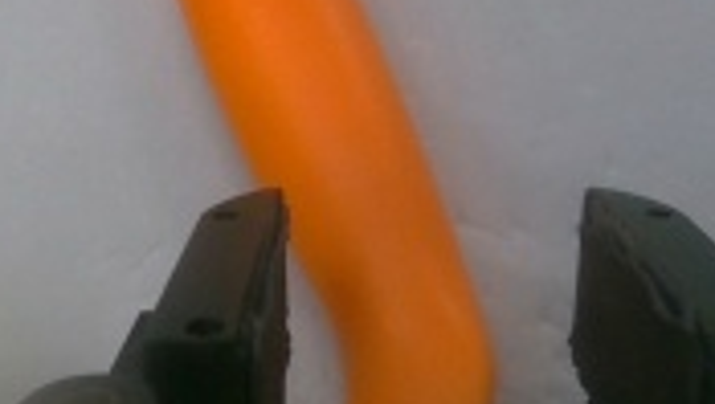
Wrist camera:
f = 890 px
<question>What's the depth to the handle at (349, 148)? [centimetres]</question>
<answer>Roughly 10.5 cm from the viewpoint.</answer>
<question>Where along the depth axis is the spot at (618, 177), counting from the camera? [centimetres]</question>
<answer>Somewhere near 12.9 cm.</answer>
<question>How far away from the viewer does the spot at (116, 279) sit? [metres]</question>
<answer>I'd say 0.131 m.</answer>
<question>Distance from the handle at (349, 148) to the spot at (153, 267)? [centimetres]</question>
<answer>roughly 4.2 cm</answer>
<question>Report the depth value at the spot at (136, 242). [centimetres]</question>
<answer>It's about 13.2 cm away.</answer>
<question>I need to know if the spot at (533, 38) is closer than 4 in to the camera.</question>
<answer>no</answer>
